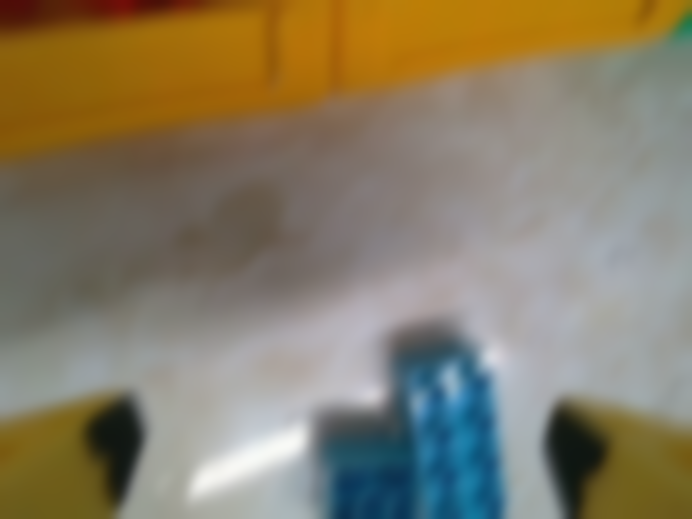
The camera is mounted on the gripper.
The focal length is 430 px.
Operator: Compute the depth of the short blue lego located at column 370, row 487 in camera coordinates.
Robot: ~144 mm
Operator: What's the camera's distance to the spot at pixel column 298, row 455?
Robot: ~159 mm
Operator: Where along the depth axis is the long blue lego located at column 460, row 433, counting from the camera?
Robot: ~152 mm
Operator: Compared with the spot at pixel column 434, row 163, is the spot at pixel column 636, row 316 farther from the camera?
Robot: yep
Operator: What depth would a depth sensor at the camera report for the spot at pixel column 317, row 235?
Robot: ~154 mm
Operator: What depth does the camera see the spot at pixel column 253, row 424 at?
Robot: ~155 mm
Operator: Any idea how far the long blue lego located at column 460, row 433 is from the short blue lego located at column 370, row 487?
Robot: ~37 mm
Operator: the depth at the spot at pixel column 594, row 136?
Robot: ~175 mm
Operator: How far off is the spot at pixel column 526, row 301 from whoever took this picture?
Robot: ~175 mm
